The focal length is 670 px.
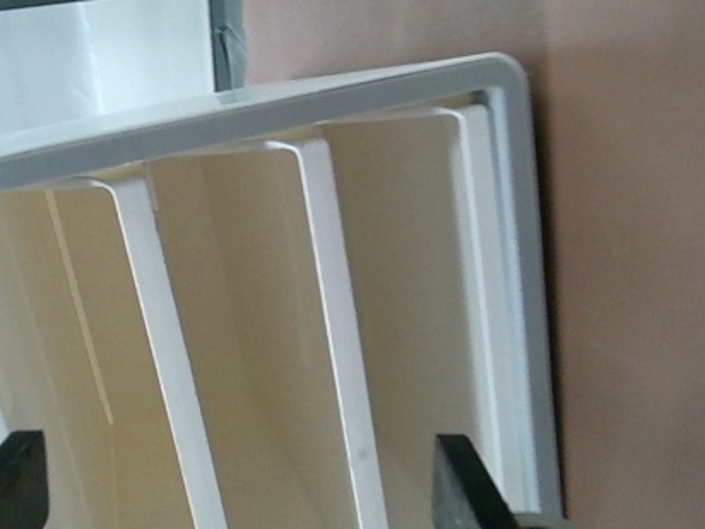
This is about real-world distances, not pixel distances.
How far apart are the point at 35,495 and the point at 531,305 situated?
20.3 cm

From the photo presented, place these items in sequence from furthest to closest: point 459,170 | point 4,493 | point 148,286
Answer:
point 459,170
point 148,286
point 4,493

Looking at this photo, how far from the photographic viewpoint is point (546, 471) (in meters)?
0.308

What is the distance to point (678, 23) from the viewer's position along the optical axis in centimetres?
20.1

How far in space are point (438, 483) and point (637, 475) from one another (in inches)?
5.79

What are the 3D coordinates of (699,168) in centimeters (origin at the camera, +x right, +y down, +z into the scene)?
(10.3, -2.9, 20.8)

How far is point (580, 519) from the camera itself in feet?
1.009

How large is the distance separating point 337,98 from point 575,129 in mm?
91

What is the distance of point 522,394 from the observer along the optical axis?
0.294 m

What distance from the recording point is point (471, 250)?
291mm

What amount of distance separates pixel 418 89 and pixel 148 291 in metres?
0.121

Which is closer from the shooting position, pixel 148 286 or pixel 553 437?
pixel 148 286

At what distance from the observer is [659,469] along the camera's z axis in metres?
0.254

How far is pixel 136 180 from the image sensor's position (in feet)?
0.708

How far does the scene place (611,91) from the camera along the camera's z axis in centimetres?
23.2

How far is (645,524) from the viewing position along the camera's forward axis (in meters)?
0.268

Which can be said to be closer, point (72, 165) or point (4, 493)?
point (4, 493)

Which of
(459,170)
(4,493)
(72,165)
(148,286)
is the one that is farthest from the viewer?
(459,170)

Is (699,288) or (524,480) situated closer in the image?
(699,288)

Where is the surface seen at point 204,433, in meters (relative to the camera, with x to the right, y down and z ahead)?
(-0.056, 0.063, 0.249)

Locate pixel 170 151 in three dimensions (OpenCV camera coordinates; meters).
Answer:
(-0.060, -0.037, 0.213)

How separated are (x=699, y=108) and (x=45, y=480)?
20.4 cm

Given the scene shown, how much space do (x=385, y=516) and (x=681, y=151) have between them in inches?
7.06
